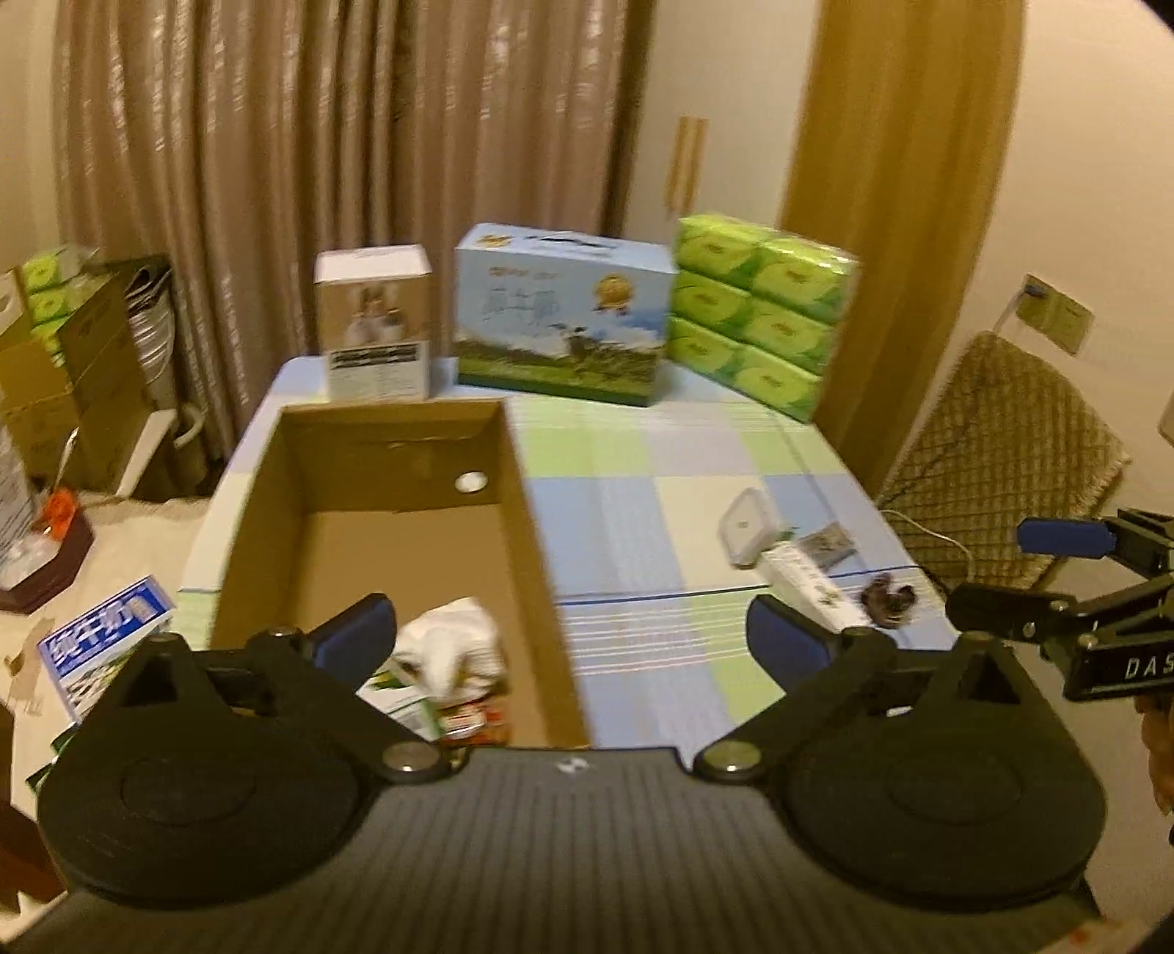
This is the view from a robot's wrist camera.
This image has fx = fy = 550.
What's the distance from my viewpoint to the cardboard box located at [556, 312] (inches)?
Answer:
26.7 inches
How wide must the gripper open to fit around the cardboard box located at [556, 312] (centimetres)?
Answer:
27.2 centimetres
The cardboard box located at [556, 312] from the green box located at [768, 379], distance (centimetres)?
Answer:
33.6 centimetres
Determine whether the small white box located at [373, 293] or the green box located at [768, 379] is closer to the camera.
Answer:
the small white box
